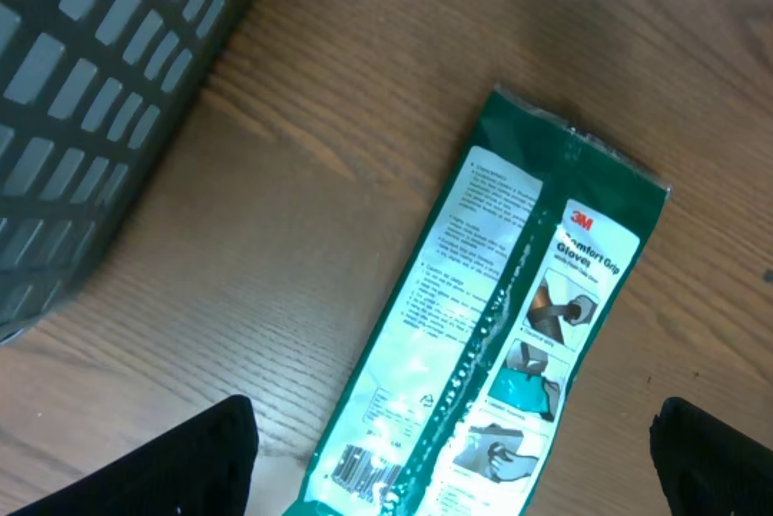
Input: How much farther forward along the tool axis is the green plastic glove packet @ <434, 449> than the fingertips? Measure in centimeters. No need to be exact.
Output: Approximately 13 cm
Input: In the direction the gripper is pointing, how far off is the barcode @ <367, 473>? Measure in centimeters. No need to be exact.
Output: Approximately 12 cm
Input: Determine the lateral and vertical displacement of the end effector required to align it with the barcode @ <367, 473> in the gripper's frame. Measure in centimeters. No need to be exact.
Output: 5 cm left; 17 cm down
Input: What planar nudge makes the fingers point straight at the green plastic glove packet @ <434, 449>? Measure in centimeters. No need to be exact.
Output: 1 cm left; 15 cm down
